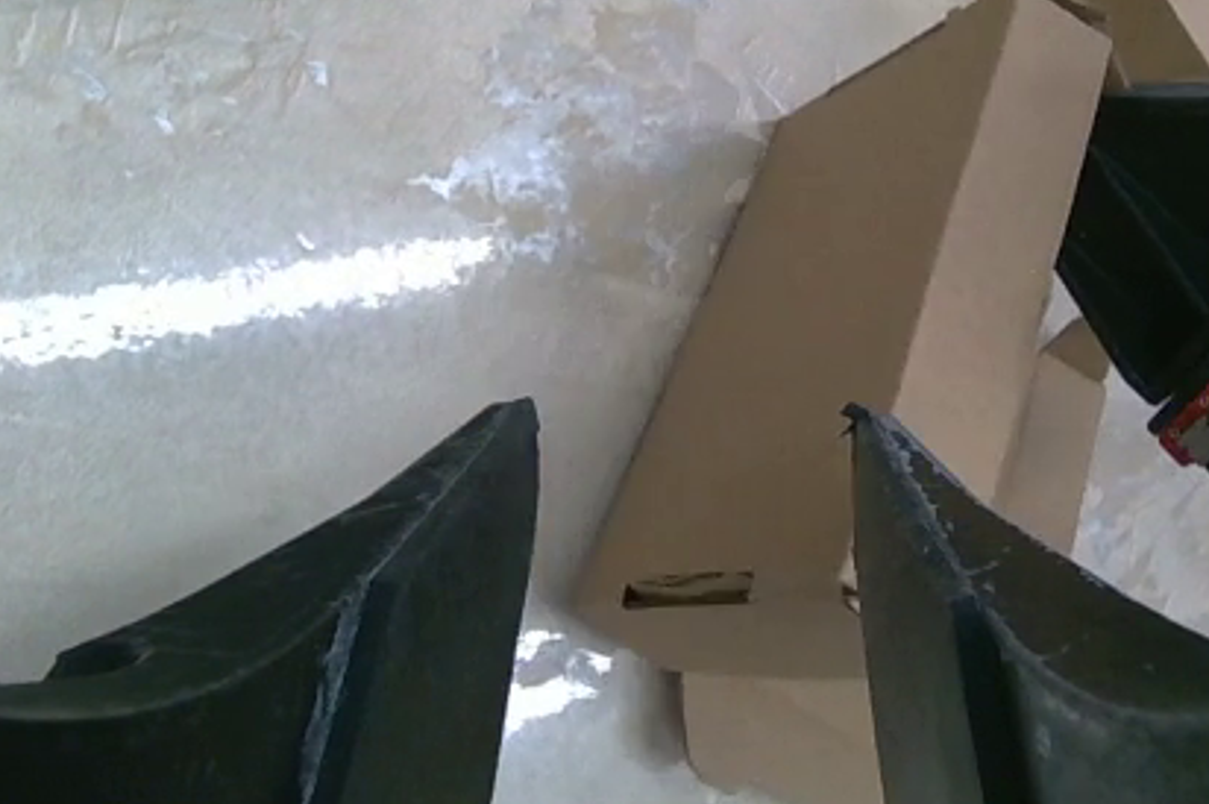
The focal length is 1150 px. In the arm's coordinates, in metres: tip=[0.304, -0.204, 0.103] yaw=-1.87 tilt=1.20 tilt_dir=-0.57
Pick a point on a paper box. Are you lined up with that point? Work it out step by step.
Paper box: pixel (890, 253)
Going straight down, the gripper lands at: (434, 477)
Offset right in the picture ≈ 0.056 m
Offset up in the picture ≈ 0.038 m
Picture right, in the arm's axes = (cos(yaw), sin(yaw)) = (cos(-1.87), sin(-1.87)) = (-0.295, -0.956)
Picture up, in the arm's axes = (-sin(yaw), cos(yaw)) = (0.956, -0.295)
Move = offset right × picture right + offset up × picture up = 0.056 × (-0.295, -0.956) + 0.038 × (0.956, -0.295) = (0.020, -0.065) m
New position = tip + move = (0.304, -0.204) + (0.020, -0.065) = (0.324, -0.269) m
Length of the move = √(0.020² + (-0.065)²) = 0.068 m
Lined up (within 0.02 m)? 0.068 ≥ 0.02, so no
